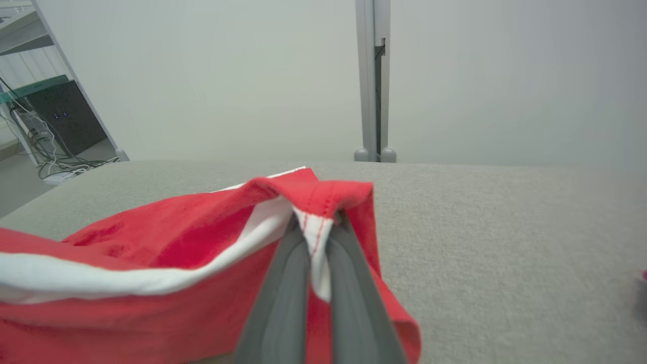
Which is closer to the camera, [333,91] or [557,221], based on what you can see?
[557,221]

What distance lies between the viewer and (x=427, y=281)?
0.191 m

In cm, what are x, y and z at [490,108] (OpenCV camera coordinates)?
(37.0, -15.1, 53.6)

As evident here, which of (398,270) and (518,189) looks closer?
(398,270)

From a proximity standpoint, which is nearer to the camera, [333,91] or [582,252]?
[582,252]

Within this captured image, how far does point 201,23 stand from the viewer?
60.3 cm

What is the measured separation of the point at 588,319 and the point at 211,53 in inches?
30.95

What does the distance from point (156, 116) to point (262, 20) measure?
1.608 ft

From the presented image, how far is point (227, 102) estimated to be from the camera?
70.2 cm

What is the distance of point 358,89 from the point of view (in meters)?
0.592

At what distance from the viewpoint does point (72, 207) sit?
0.370m

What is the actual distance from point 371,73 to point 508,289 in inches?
20.05

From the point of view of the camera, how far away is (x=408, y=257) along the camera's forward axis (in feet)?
0.694

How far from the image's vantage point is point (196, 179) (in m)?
0.397

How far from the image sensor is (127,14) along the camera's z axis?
638 millimetres

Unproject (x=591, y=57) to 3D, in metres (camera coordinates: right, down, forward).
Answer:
(0.511, -0.225, 0.441)

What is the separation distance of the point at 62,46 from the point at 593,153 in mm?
1471

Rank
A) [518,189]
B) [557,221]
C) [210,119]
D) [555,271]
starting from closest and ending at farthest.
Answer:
[555,271] → [557,221] → [518,189] → [210,119]

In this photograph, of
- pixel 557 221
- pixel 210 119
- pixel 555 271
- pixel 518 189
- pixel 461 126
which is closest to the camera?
pixel 555 271

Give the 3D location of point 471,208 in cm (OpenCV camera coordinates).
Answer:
(15.7, 3.3, 25.7)

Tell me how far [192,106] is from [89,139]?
4.789ft

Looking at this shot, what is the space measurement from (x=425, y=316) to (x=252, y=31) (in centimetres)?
64.8

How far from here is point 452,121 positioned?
573 mm
